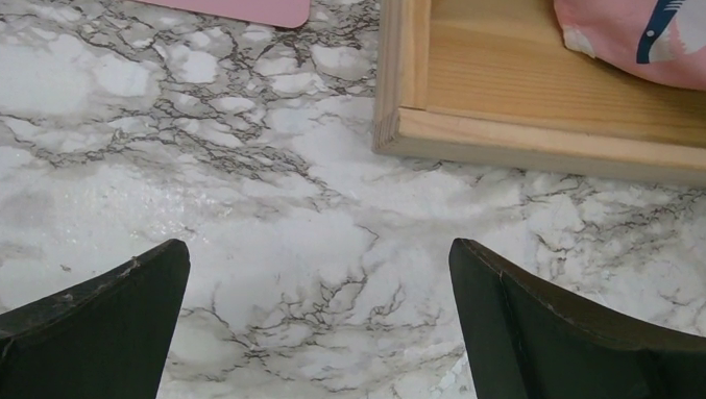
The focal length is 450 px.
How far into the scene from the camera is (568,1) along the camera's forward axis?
317 millimetres

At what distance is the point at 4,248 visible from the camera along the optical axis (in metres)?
0.24

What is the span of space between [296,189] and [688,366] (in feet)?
0.80

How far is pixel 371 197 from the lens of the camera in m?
0.29

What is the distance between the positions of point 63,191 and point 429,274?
22.7 cm

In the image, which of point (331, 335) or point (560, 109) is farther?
point (560, 109)

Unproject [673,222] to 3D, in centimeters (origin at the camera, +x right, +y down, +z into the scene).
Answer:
(24.7, 1.8, 35.0)

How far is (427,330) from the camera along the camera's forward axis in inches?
11.65

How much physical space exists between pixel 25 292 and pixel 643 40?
1.360 ft

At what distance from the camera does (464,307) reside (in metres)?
0.14

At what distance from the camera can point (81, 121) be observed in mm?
256

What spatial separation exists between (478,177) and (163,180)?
0.673 feet

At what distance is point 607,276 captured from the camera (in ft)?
1.09

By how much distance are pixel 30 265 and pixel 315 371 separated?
0.568 ft

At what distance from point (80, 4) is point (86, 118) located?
0.07m

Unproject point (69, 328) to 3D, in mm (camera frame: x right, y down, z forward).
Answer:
(-52, 24, 81)

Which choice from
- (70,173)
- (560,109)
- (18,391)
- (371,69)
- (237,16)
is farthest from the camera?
(560,109)

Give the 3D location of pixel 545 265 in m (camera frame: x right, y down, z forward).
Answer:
(0.136, 0.046, 0.321)

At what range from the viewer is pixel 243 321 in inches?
10.59

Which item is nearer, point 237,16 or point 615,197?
point 237,16

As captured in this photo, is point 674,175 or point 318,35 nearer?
point 318,35

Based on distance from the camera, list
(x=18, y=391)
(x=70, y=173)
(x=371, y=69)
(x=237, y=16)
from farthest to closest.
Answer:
(x=371, y=69) > (x=237, y=16) > (x=70, y=173) > (x=18, y=391)

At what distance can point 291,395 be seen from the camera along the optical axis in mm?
272
